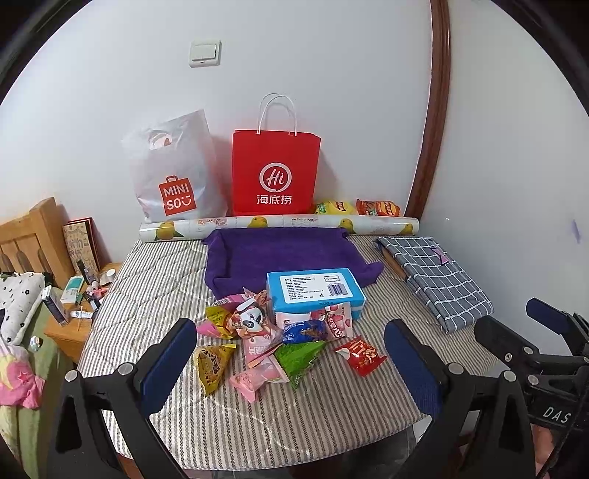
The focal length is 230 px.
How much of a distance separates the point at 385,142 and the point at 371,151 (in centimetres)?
6.8

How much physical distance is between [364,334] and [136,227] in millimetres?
781

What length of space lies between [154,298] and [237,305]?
0.687 feet

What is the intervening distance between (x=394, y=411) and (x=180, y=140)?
0.656 m

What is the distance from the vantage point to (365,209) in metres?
0.744

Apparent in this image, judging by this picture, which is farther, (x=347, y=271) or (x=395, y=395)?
(x=347, y=271)

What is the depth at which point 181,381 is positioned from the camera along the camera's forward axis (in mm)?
261

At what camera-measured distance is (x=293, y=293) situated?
0.358 meters

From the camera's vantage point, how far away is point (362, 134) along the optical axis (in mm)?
650

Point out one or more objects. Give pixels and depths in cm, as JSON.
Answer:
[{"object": "purple cloth tray", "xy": [284, 254], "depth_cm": 54.3}, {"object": "folded checked cloth", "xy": [434, 276], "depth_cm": 48.6}, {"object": "white plastic bag", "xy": [173, 173], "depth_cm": 47.8}, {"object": "red packet", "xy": [361, 356], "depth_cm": 30.4}, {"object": "blue box", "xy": [313, 291], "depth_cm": 36.5}, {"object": "rolled sheet", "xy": [280, 225], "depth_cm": 59.0}]

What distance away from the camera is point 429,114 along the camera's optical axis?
0.612m

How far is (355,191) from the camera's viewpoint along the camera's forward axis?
0.771 meters

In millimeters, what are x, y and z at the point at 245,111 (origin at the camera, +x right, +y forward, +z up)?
(-128, 547, 413)

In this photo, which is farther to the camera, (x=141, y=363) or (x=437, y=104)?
(x=437, y=104)

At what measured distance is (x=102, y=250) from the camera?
672mm

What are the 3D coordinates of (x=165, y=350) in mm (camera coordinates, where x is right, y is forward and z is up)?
(-51, 76, -38)

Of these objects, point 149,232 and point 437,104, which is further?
point 437,104

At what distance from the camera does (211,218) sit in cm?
56.2
